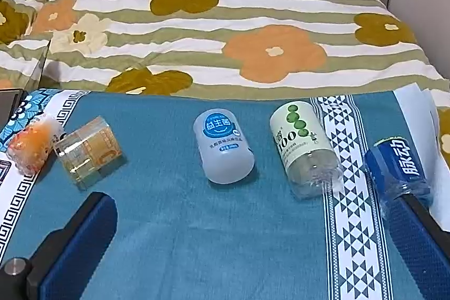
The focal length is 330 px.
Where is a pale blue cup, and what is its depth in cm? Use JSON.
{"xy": [225, 146], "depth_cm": 35.4}
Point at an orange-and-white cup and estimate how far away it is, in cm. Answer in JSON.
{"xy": [33, 145], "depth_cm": 36.3}
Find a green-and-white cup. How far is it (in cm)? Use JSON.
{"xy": [303, 149], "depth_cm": 35.0}
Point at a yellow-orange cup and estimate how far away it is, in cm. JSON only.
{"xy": [88, 153], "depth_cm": 35.9}
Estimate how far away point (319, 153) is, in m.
0.348
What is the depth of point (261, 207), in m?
0.361
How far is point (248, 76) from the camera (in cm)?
83.5
